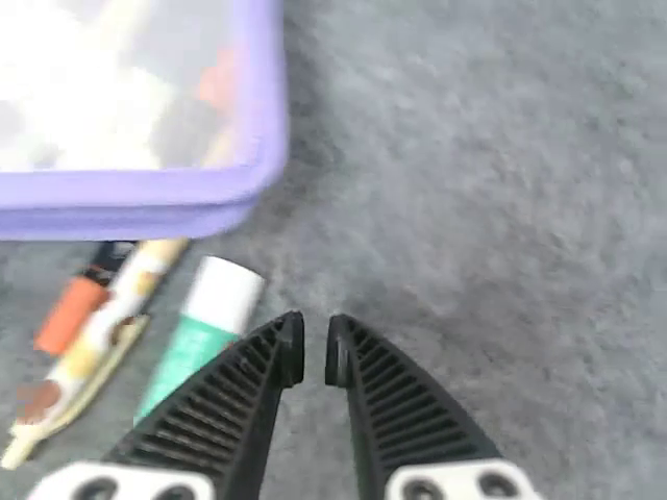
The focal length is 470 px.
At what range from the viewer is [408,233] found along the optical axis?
19.2 cm

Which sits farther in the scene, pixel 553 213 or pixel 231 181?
pixel 553 213

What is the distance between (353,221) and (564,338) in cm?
9.9

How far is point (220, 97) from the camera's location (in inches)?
7.32

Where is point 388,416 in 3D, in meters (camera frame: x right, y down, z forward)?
(0.009, 0.032, 0.092)

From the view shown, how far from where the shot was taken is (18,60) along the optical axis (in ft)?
0.586

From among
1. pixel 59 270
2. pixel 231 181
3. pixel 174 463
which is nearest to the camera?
pixel 174 463

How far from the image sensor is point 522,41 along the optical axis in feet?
0.749

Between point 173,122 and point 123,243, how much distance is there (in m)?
0.049

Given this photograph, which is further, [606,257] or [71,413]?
[606,257]

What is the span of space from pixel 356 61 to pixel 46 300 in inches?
6.06

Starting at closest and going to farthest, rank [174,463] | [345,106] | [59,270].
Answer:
[174,463], [59,270], [345,106]

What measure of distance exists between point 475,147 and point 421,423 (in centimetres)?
15.0

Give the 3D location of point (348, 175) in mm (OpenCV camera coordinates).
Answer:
(2, -31, 193)

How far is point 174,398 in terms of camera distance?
3.61 inches

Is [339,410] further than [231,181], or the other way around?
[339,410]

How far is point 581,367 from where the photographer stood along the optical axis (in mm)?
193

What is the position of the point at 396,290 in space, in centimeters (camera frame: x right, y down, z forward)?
(2.1, 1.6, 18.6)

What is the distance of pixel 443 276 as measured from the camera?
0.191 meters

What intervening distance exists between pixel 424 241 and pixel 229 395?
0.116 m

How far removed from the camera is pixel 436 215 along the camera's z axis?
197 millimetres

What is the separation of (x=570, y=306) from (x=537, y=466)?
65 millimetres

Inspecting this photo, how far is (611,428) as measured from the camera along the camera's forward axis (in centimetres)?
18.9
